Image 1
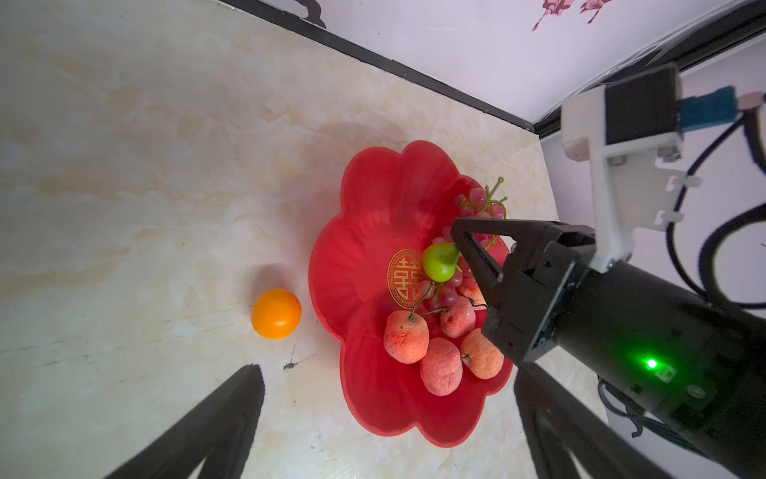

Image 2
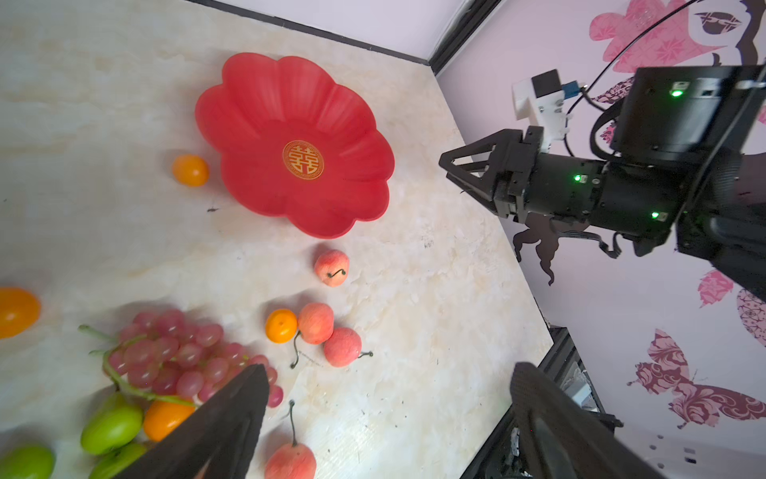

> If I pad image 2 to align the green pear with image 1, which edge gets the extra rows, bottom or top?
bottom
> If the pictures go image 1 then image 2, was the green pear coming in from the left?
no
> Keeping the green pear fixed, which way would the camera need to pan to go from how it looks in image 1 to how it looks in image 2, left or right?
right
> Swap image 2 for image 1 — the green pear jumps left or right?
right
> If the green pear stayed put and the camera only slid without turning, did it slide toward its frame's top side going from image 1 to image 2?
yes
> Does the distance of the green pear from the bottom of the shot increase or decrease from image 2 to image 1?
increase
